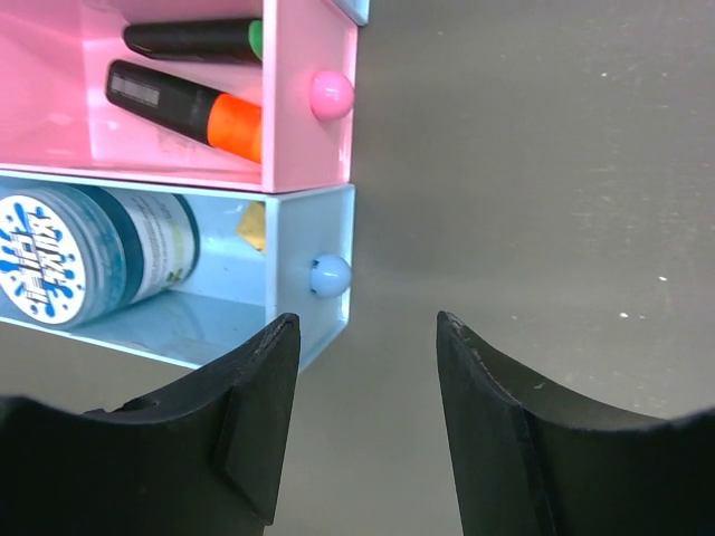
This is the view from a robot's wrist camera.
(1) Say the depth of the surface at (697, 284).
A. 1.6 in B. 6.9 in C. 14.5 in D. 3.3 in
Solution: B. 6.9 in
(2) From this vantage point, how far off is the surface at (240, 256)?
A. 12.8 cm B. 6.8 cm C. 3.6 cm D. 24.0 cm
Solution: D. 24.0 cm
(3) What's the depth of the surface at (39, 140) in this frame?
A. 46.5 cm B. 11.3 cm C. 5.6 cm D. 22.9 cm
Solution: D. 22.9 cm
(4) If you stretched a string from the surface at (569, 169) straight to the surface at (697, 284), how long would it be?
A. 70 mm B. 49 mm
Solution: A. 70 mm
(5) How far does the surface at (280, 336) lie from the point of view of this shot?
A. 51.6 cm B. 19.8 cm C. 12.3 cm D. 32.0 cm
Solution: C. 12.3 cm
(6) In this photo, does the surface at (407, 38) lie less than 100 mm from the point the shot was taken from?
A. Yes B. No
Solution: B. No
